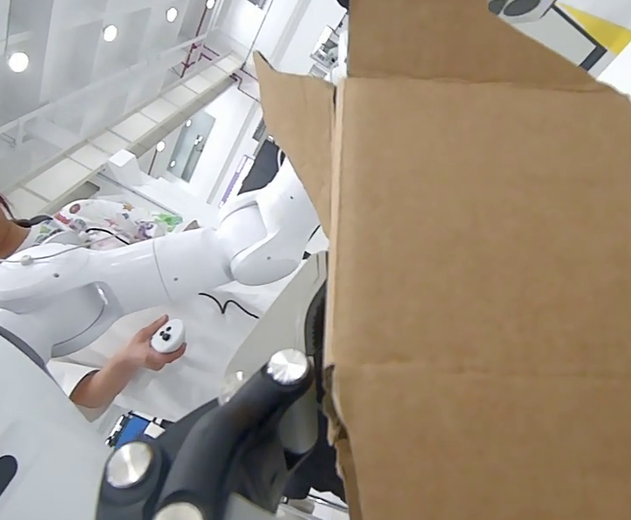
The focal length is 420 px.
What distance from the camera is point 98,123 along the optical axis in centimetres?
613.2

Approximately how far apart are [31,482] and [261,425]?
1.373 ft

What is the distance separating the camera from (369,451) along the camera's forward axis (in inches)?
2.24

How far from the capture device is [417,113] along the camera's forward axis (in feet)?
0.318

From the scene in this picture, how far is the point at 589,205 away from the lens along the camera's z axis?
8.0cm

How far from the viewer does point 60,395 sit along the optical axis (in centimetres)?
44.9

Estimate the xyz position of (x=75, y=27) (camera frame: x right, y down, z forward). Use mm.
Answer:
(-2979, -2880, 5099)

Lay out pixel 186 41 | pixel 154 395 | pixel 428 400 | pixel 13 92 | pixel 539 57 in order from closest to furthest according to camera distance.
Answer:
pixel 428 400, pixel 539 57, pixel 154 395, pixel 13 92, pixel 186 41

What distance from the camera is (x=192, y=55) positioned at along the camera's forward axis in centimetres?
668.0

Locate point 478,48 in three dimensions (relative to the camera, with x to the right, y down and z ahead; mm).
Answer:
(44, -58, 105)

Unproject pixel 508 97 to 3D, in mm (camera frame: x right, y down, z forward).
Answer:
(49, -42, 100)

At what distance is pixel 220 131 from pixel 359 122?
6294 mm

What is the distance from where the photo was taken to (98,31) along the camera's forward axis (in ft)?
17.657

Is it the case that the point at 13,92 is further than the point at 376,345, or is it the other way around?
the point at 13,92

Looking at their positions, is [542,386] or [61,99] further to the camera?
[61,99]

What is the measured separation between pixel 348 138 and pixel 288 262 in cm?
49.7

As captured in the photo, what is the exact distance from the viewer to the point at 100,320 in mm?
587

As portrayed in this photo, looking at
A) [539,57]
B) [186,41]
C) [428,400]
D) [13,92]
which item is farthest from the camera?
[186,41]

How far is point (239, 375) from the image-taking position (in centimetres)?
8.8

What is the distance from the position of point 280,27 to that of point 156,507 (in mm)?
7019

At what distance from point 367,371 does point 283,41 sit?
6.900 m

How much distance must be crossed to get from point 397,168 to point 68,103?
6.782 meters

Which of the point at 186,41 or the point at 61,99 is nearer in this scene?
the point at 61,99
